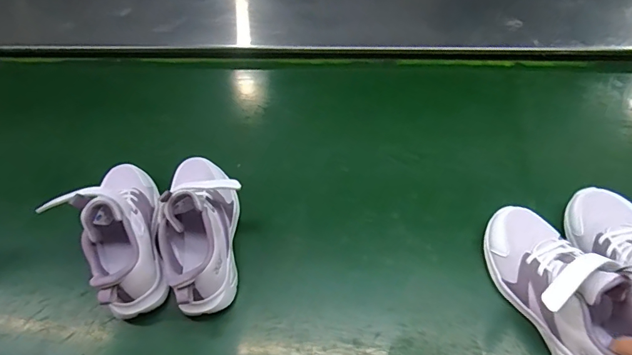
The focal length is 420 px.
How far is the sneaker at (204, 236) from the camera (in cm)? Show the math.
Edges: (201, 157), (196, 316)
True span parallel to the image plane ≈ 19.0 cm
Apparent span = √((201 − 196)² + (316 − 157)²) = 159 px
Distance = focal length × true span / apparent span = 420 × 19.0 / 159 = 50.2 cm
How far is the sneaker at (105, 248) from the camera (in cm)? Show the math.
Edges: (78, 189), (160, 306)
True span parallel to the image plane ≈ 17.0 cm
Apparent span = √((160 − 78)² + (306 − 189)²) = 143 px
Distance = focal length × true span / apparent span = 420 × 17.0 / 143 = 49.9 cm
